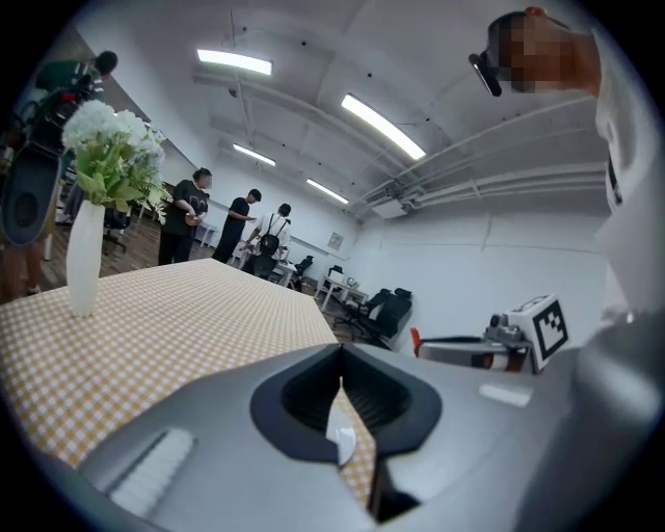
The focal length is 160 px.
Find the depth of point x=257, y=167. No need to be exact.
=> 4.3 m.
Find the depth of point x=392, y=196. No need to be exact.
=> 3.2 m.
Find the depth of point x=347, y=331. No need to be exact.
=> 2.8 m.
Find the depth of point x=205, y=372. No need to be exact.
=> 0.2 m.
Find the depth of point x=266, y=225. No need to be exact.
=> 2.0 m.
